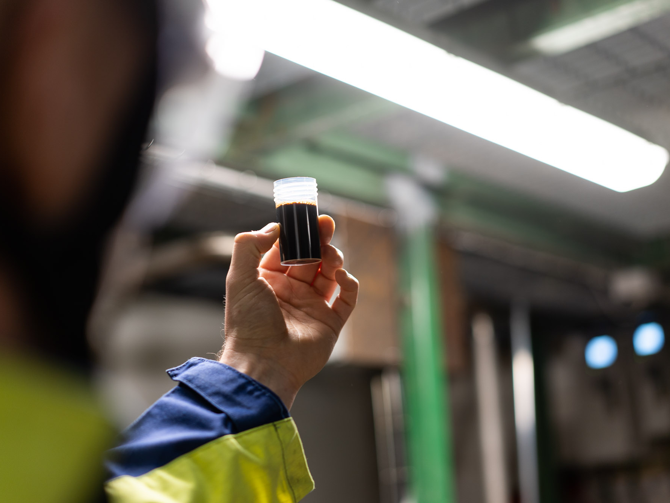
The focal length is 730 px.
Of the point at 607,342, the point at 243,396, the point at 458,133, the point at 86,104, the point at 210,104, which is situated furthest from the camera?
the point at 607,342

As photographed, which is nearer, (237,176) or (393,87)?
(393,87)

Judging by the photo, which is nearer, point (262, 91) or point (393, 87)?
point (393, 87)

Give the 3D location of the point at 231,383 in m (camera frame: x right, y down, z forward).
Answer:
(-0.10, 0.13, 0.73)

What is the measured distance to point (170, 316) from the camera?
115 inches

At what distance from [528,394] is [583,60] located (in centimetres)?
226

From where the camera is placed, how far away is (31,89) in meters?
0.28

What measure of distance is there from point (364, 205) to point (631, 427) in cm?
184

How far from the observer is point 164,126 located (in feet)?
2.70

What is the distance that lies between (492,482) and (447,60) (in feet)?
8.26

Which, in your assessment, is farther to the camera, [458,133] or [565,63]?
[458,133]

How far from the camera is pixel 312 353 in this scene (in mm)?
823

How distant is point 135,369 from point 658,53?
207cm

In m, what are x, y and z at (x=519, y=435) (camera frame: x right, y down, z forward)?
(0.97, 0.96, 3.80)

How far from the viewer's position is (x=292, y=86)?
7.11 ft

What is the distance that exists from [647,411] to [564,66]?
6.31 feet

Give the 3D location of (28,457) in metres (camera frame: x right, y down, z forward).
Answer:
(-0.11, 0.07, 0.26)

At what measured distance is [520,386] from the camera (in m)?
3.85

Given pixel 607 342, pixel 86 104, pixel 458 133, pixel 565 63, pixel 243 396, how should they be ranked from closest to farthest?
pixel 86 104
pixel 243 396
pixel 565 63
pixel 458 133
pixel 607 342

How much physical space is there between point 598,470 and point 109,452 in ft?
12.3

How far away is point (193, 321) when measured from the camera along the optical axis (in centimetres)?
291

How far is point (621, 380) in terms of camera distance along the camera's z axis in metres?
3.50

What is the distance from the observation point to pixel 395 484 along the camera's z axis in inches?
107
